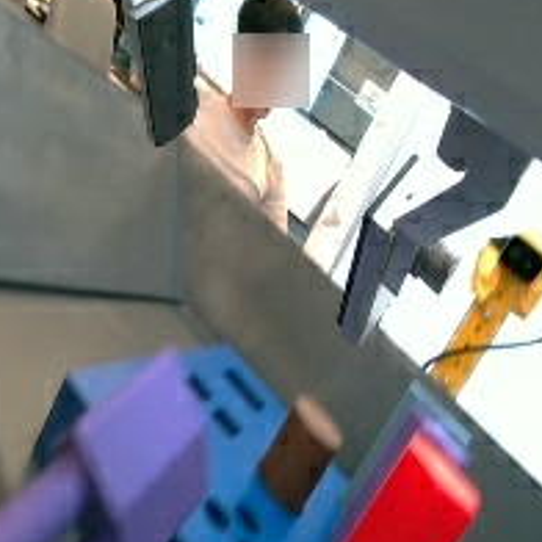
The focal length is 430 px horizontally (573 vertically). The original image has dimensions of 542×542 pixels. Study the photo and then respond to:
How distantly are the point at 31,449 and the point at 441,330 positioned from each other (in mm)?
1840

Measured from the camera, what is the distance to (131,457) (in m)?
0.140

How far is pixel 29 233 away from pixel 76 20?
6.057ft

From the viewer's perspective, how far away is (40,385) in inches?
12.04

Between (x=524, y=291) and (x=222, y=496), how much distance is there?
1.449ft

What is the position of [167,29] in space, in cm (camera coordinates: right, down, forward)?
(-3.4, -5.9, 14.0)

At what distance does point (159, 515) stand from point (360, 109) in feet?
14.148

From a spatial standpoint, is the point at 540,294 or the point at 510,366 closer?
the point at 540,294

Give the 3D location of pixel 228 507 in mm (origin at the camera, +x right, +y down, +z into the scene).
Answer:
(-27, 112, 266)

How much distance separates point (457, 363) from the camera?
56.3cm

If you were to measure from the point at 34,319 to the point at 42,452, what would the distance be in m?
0.130

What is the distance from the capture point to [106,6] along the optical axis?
2079 millimetres

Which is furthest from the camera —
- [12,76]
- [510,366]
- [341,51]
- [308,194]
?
[341,51]

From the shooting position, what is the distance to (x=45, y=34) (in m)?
0.441

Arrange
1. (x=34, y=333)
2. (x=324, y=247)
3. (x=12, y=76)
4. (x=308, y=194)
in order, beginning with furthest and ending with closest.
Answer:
(x=308, y=194)
(x=324, y=247)
(x=12, y=76)
(x=34, y=333)

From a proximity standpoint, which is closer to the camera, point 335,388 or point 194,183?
point 335,388

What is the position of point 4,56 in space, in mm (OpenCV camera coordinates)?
(-251, -152, 389)

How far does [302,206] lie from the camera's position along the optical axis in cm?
268.3

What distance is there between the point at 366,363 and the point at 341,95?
400.3 centimetres

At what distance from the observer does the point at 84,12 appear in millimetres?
1940

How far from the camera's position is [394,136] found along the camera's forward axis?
2.141 feet

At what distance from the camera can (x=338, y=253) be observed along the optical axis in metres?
0.612

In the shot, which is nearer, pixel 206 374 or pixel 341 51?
pixel 206 374
